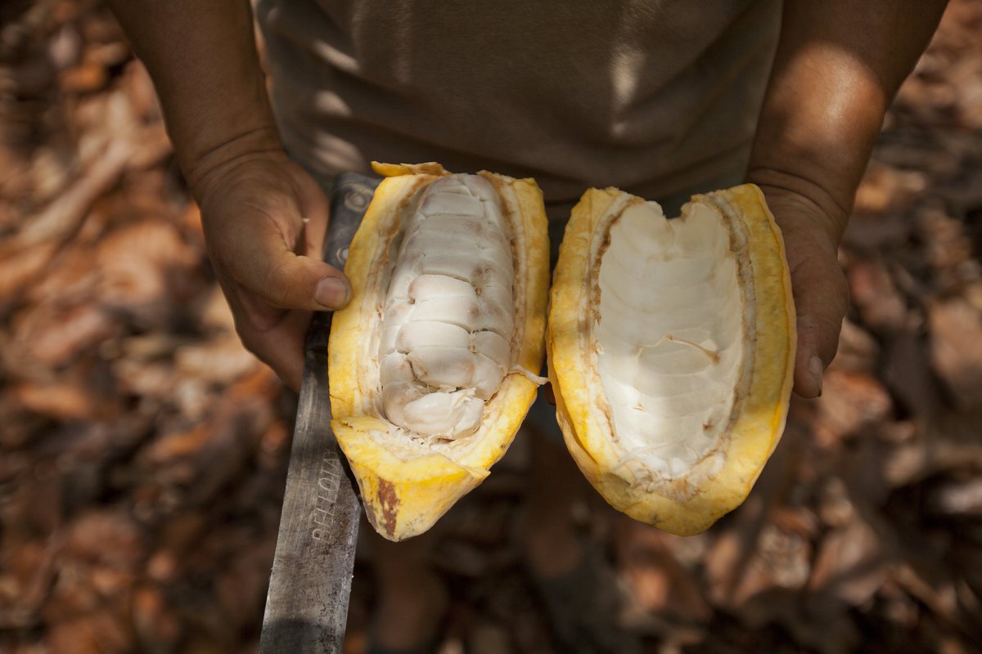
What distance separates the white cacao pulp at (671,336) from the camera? About 380 mm.
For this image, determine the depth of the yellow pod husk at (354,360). About 378 mm.
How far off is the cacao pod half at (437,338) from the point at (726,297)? About 135 mm.
